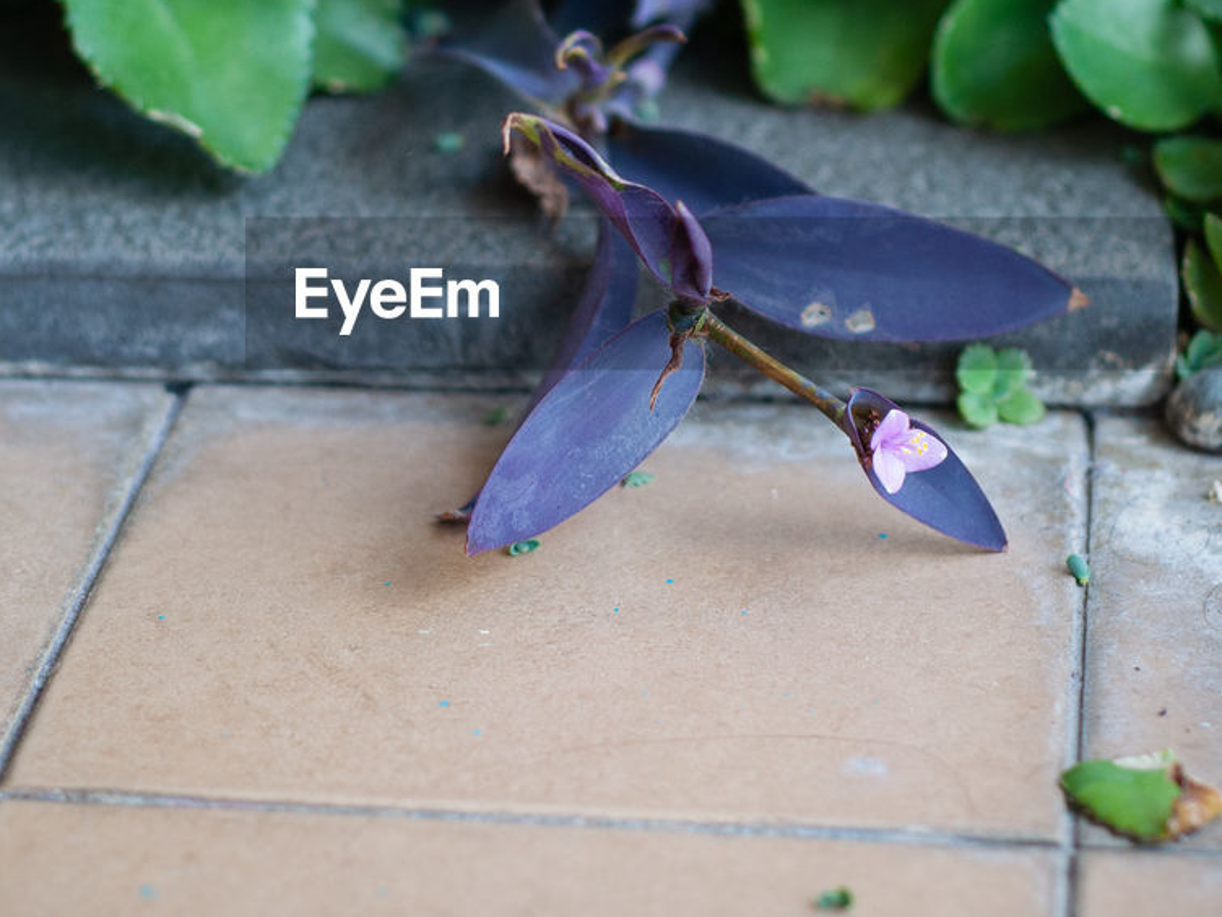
I'm curious how wide the purple leaf at pixel x=875, y=272 is. Use inches. Reply in plain English.
Answer:
It measures about 1.4in.
The purple leaf at pixel x=875, y=272, length end to end in inches? Reply in plain English.
Answer:
Looks like 3.9in.
